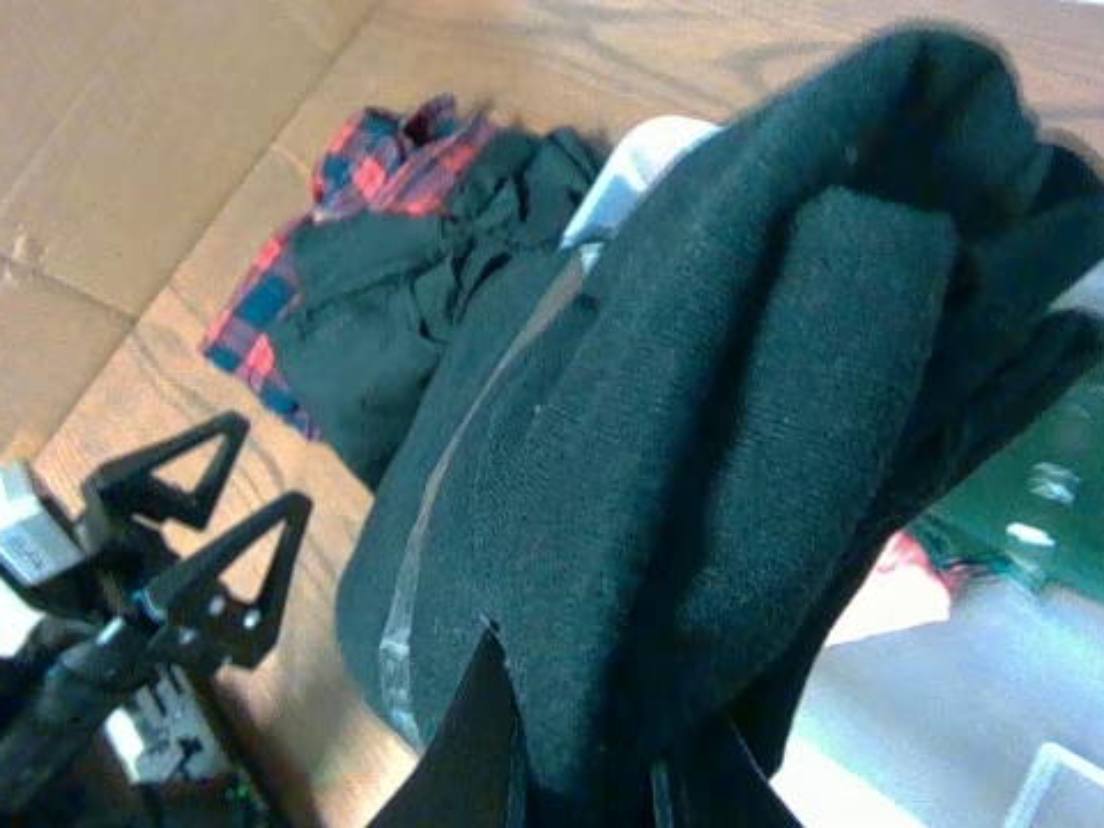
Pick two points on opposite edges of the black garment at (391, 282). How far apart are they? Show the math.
Real span: about 25.8 cm
Edges: (301, 405), (500, 134)
Span in pixels = sqrt((500 - 301)^2 + (405 - 134)^2) = 336 px
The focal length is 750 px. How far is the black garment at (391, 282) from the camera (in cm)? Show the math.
Distance = focal length * real span / span in pixels = 750 * 25.8 / 336 = 57.6 cm
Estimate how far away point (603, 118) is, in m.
0.618
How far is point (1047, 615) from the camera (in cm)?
34.6
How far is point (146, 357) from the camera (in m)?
0.810
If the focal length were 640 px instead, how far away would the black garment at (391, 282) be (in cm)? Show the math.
Distance = focal length * real span / span in pixels = 640 * 25.8 / 336 = 49.1 cm
